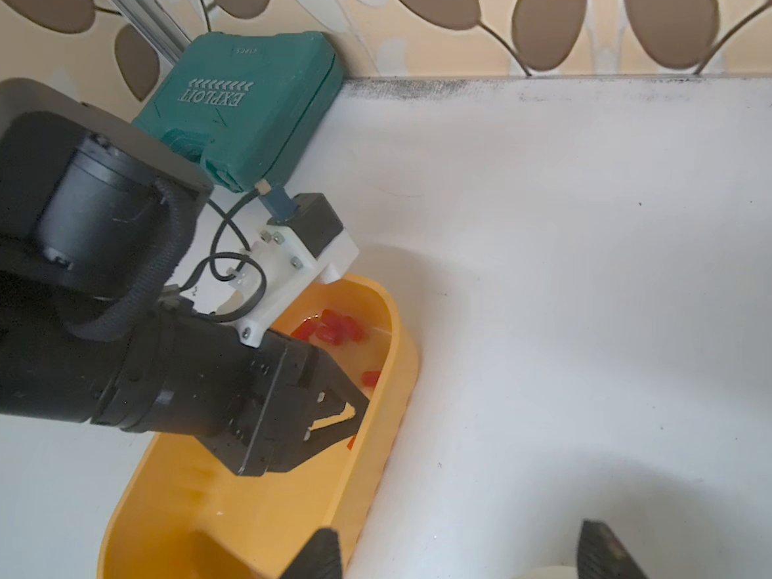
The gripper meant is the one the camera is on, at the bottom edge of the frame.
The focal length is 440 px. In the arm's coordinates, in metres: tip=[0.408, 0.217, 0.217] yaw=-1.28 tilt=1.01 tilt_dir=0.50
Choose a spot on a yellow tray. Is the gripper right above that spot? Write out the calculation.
Yellow tray: at (207, 534)
Going straight down, the gripper lands at: (560, 563)
Error right in the image: about -0.273 m
Error up in the image: about 0.017 m
Image right, in the arm's axes = (cos(yaw), sin(yaw)) = (cos(-1.28), sin(-1.28)) = (0.287, -0.958)
Image up, in the arm's axes = (-sin(yaw), cos(yaw)) = (0.958, 0.287)
Move = error right * image right + error up * image up = -0.273 * (0.287, -0.958) + 0.017 * (0.958, 0.287) = (-0.062, 0.266) m
Target = tip + move = (0.408, 0.217) + (-0.062, 0.266) = (0.346, 0.483) m
Length of the move = sqrt((-0.062)^2 + 0.266^2) = 0.273 m
Lined up (within 0.02 m)? 0.273 >= 0.02, so no
